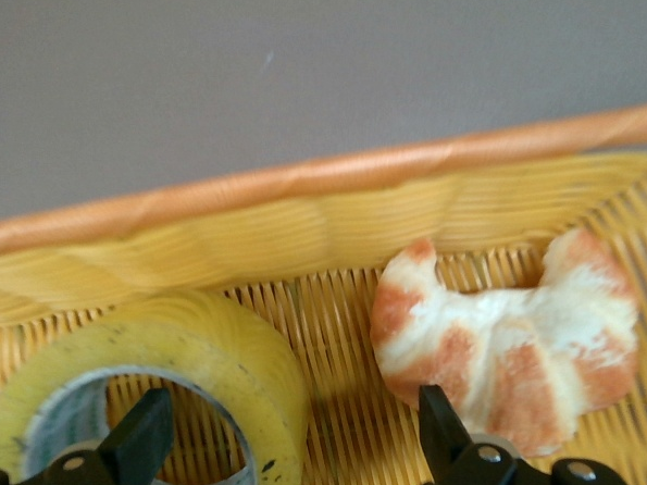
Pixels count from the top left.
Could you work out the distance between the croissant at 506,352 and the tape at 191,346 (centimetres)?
~11.1 cm

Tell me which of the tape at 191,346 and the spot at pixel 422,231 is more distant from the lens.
The spot at pixel 422,231

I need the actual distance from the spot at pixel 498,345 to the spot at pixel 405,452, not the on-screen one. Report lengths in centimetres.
~7.7 cm

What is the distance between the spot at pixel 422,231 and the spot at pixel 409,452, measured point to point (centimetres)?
~10.5 cm

